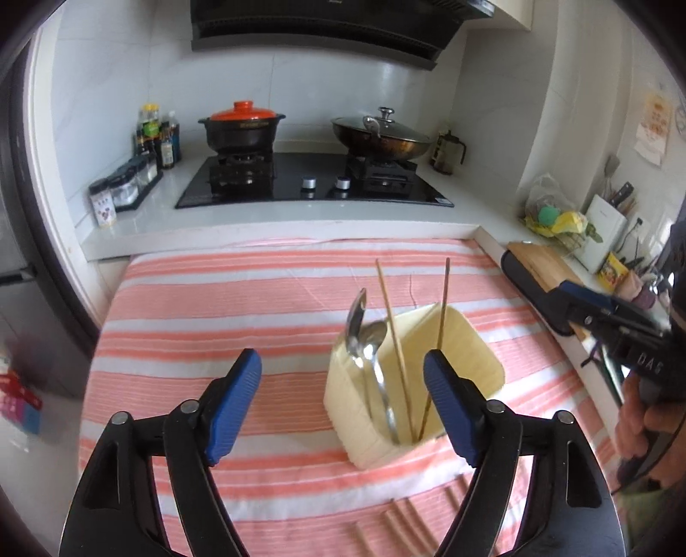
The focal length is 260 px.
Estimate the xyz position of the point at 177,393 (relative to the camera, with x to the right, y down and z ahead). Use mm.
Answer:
(-216, 146, 279)

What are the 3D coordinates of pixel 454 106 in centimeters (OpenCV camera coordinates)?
(50.7, -79.4, 90.9)

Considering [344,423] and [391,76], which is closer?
[344,423]

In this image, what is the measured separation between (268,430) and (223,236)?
0.383m

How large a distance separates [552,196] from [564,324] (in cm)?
51.1

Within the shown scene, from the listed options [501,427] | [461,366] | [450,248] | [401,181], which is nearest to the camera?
[501,427]

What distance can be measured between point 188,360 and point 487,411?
0.367 metres

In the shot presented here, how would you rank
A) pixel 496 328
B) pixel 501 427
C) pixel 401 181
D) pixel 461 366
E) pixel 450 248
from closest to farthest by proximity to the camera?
1. pixel 501 427
2. pixel 461 366
3. pixel 496 328
4. pixel 450 248
5. pixel 401 181

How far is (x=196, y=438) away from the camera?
0.063 meters

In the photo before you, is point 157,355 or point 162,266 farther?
point 162,266

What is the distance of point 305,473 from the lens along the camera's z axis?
9.48 inches

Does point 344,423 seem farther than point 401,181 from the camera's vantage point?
No

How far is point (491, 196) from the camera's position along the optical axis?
0.838m

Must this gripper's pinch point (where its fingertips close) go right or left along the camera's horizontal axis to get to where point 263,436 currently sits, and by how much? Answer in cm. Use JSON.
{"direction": "left", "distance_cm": 9.1}

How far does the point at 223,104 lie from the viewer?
740 millimetres

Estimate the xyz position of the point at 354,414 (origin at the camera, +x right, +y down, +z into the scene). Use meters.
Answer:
(0.012, 0.117, 0.216)

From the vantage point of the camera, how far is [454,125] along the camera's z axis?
943 millimetres

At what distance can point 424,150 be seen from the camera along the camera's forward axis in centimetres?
70.2

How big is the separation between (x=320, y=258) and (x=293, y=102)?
0.705 m

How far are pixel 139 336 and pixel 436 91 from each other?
4.251 feet

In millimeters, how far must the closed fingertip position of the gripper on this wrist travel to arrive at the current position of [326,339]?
262

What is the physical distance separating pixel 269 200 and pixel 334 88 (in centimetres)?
61.2

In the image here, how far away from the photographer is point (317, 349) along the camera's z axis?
371 mm

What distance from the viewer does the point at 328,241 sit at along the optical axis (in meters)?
0.577

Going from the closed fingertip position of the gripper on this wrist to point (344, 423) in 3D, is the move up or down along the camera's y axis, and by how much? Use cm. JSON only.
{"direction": "down", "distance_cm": 11.2}

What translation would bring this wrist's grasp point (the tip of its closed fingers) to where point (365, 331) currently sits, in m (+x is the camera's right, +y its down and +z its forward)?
(0.023, 0.010, 0.117)

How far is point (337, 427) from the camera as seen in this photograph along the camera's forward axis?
278 mm
